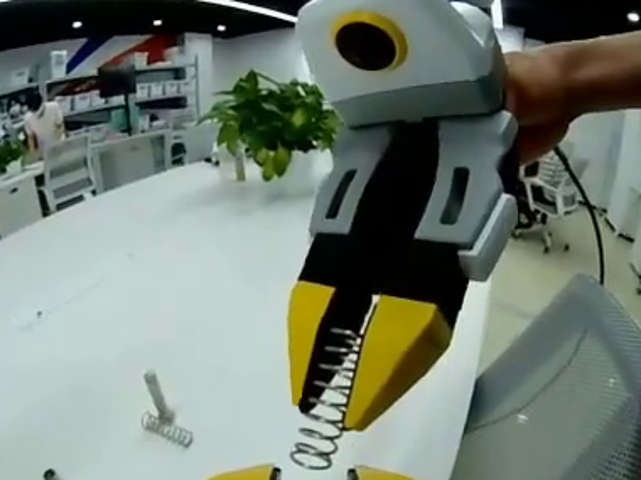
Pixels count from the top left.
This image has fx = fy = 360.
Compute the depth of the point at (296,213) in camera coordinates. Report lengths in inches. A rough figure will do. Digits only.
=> 32
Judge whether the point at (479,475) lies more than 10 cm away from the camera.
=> Yes.
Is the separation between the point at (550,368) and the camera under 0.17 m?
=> No.
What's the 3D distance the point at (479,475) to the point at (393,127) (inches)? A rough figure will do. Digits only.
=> 11
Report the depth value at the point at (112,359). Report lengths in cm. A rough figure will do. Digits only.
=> 35
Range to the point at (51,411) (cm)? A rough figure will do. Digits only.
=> 26
